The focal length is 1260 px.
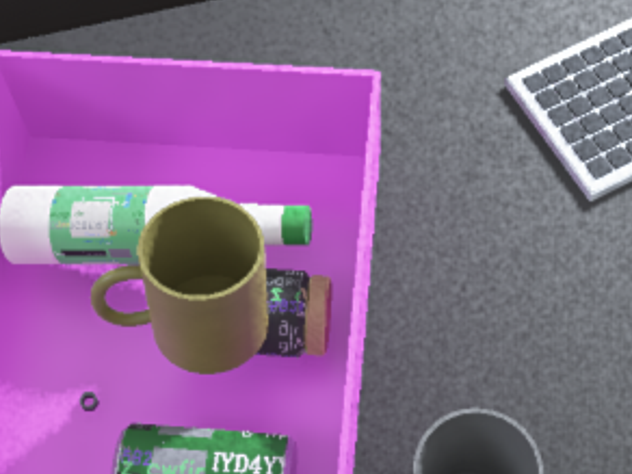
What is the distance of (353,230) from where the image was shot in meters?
1.012

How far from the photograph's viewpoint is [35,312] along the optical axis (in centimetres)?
99.0

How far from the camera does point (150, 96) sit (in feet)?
3.260

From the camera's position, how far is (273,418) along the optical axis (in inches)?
37.08

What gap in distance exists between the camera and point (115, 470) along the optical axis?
33.93 inches

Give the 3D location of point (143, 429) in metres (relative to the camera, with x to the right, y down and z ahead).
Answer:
(-0.120, 0.134, 0.882)

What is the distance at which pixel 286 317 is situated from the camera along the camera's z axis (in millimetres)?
913

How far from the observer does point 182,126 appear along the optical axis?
40.52 inches

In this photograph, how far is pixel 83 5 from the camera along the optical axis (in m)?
1.241

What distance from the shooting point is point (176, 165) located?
1048 millimetres
